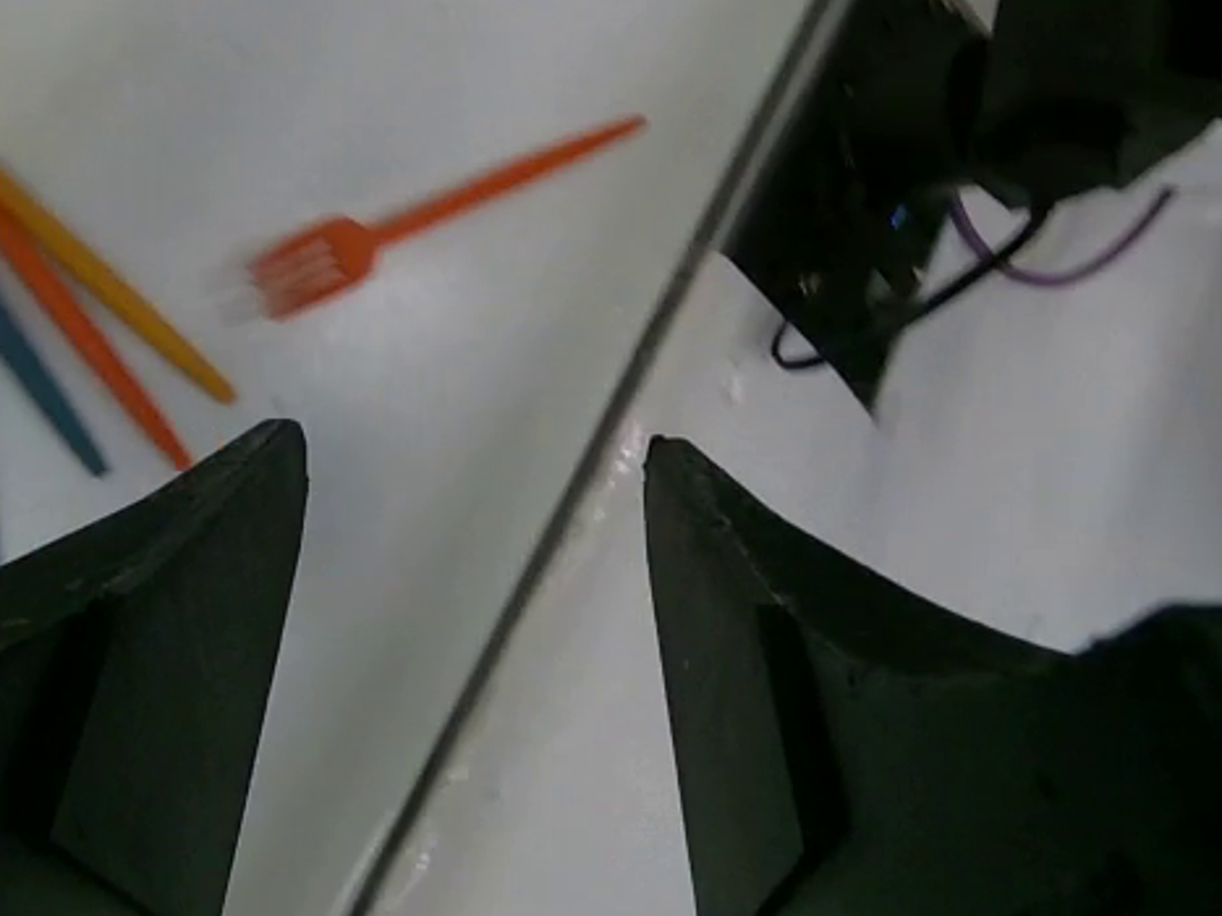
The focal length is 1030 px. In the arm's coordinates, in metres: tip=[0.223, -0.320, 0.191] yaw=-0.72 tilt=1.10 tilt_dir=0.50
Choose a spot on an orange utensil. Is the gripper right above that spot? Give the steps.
Orange utensil: pixel (320, 260)
Going straight down, the gripper lands at: (154, 446)
Gap right in the image: about 0.049 m
Gap up in the image: about 0.059 m
Image right, in the arm's axes = (cos(yaw), sin(yaw)) = (cos(-0.72), sin(-0.72)) = (0.752, -0.659)
Image up, in the arm's axes = (-sin(yaw), cos(yaw)) = (0.659, 0.752)
Move = gap right * image right + gap up * image up = 0.049 * (0.752, -0.659) + 0.059 * (0.659, 0.752) = (0.076, 0.012) m
Target = tip + move = (0.223, -0.320) + (0.076, 0.012) = (0.299, -0.308) m
Distance to move = sqrt(0.076^2 + 0.012^2) = 0.077 m
Lined up (within 0.02 m)? 0.077 >= 0.02, so no
